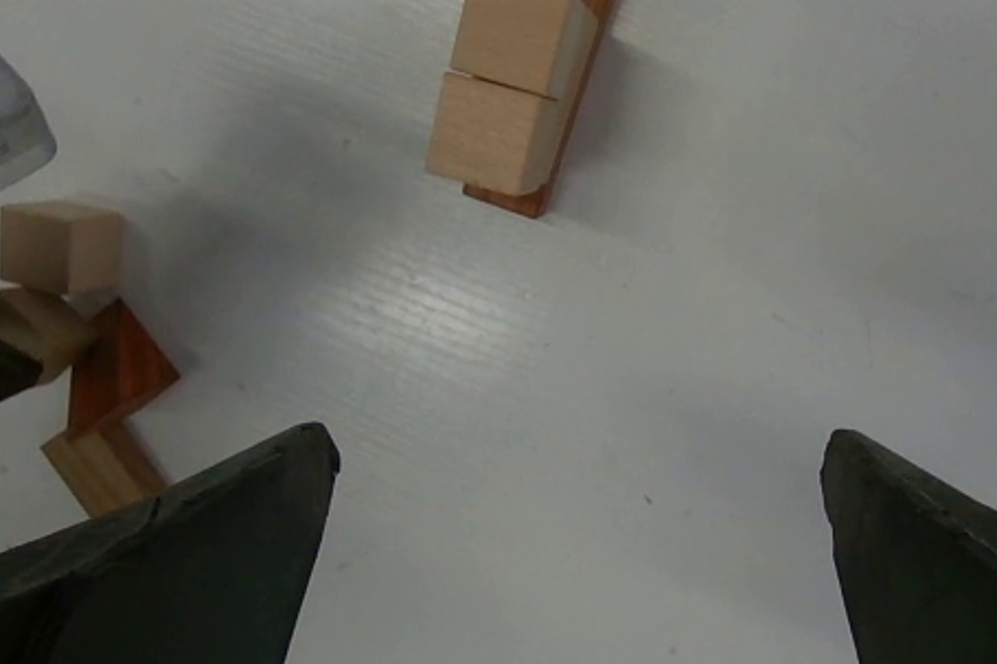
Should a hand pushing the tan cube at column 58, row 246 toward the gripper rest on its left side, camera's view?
Yes
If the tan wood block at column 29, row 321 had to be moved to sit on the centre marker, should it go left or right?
Right
